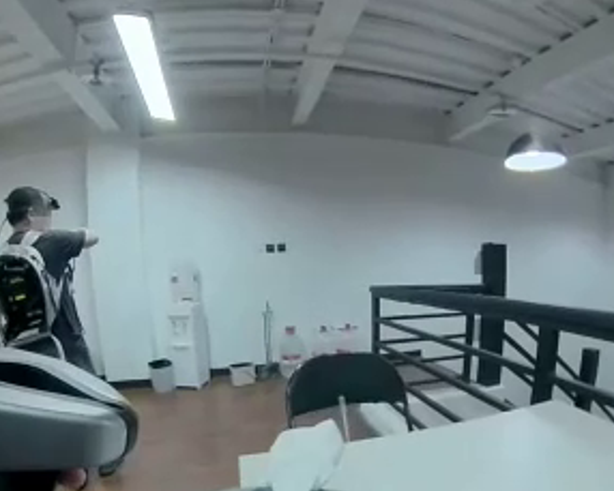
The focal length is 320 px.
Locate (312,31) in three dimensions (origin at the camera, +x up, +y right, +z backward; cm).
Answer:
(168.3, 5.4, -242.4)

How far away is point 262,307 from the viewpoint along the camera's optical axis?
3243 mm

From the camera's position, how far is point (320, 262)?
340.2 cm

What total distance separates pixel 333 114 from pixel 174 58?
1704mm

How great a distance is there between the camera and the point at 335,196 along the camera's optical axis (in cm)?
348.7

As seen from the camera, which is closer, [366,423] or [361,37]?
[366,423]

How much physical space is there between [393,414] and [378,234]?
199.8cm

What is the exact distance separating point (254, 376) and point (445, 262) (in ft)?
8.303

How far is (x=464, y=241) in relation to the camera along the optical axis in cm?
377.0

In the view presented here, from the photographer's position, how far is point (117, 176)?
2907 mm

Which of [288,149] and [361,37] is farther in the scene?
[288,149]

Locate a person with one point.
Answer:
(31, 281)

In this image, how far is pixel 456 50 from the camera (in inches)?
102.93

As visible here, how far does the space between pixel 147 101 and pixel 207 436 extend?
2.435 metres

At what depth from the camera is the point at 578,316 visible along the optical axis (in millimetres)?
789

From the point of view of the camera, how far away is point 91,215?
2.812 meters

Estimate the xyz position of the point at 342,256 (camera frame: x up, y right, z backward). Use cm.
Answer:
(-10.9, 37.5, -345.4)

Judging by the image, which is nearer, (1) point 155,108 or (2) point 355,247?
(1) point 155,108
